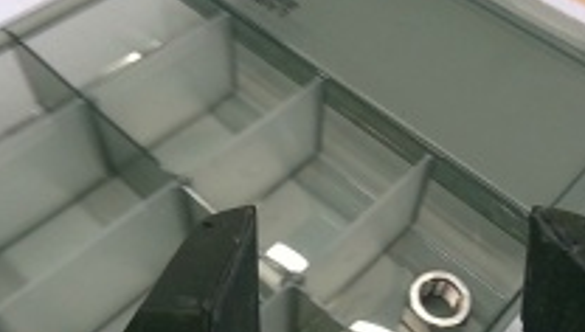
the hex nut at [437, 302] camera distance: 0.203 metres
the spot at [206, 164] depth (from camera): 0.192 metres
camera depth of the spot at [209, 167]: 0.195 metres
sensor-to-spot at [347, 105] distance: 0.216 metres
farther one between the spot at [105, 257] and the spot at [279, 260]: the spot at [279, 260]
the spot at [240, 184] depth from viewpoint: 0.215 metres
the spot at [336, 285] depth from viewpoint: 0.199 metres
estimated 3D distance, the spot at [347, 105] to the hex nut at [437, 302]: 0.075 metres
